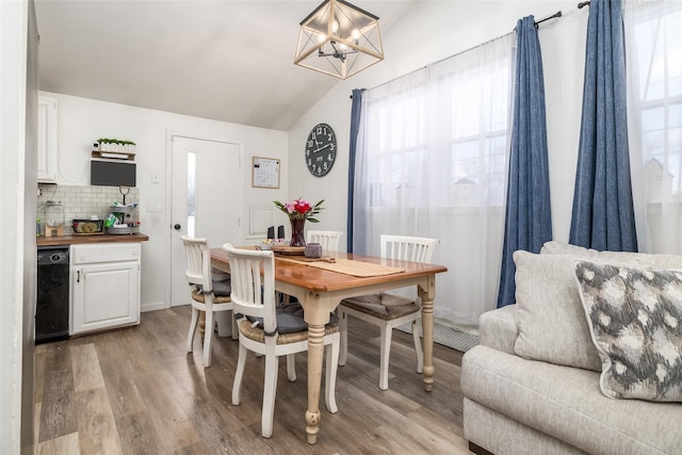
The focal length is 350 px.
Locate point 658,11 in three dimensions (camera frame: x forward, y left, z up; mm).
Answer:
(1892, -1736, 1185)

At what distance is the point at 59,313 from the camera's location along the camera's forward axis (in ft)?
9.60

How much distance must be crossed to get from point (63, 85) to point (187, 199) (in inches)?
61.2

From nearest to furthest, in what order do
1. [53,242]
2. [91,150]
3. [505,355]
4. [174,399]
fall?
[505,355], [174,399], [53,242], [91,150]

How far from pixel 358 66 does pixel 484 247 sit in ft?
8.25

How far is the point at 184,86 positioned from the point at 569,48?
3.48 meters

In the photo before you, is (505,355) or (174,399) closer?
(505,355)

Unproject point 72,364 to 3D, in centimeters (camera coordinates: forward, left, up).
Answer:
(247, 191, -98)

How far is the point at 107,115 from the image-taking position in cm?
365

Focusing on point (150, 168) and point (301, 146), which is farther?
point (301, 146)

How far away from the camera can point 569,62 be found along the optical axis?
2307 mm

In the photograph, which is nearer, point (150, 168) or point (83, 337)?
point (83, 337)

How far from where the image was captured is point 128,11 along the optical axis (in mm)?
2746

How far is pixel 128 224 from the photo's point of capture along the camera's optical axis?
12.0 feet

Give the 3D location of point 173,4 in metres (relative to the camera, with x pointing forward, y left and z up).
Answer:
(2.78, 1.35, 1.79)

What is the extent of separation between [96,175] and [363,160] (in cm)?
275

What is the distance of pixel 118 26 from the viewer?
2.85 metres

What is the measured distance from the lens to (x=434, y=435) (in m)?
1.68

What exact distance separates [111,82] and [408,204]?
316cm

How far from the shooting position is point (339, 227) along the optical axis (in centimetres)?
424

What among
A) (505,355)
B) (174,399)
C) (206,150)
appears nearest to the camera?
(505,355)

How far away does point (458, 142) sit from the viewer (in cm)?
292

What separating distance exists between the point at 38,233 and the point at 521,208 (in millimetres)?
4202
